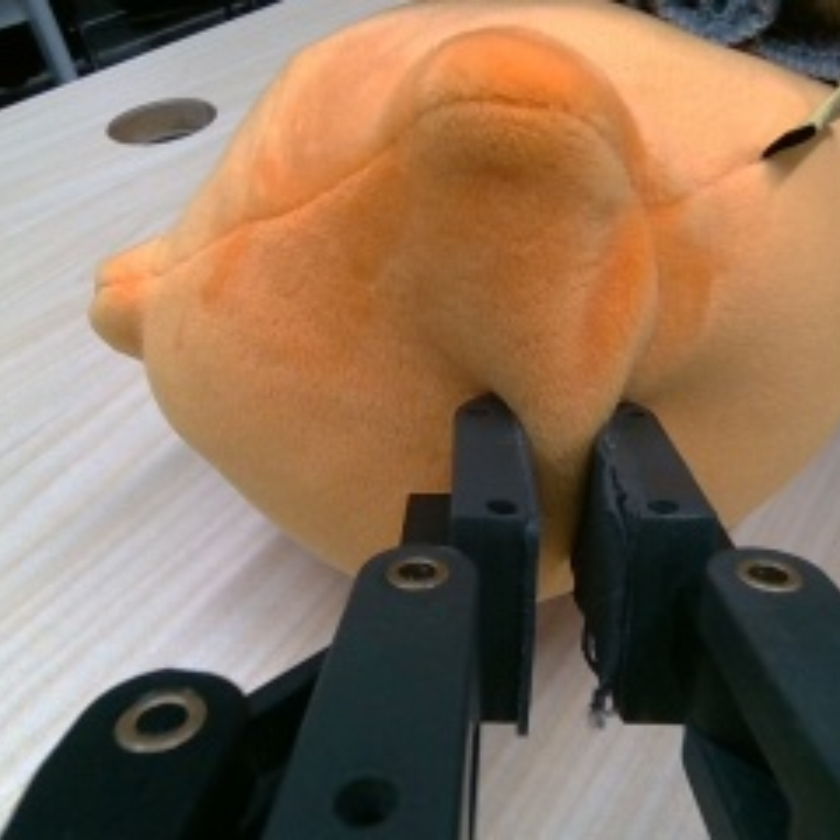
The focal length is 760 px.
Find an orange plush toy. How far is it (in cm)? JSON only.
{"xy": [512, 264], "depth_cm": 9.0}
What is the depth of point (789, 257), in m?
0.10
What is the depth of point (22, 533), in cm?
18.3
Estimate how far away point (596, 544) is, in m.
0.09
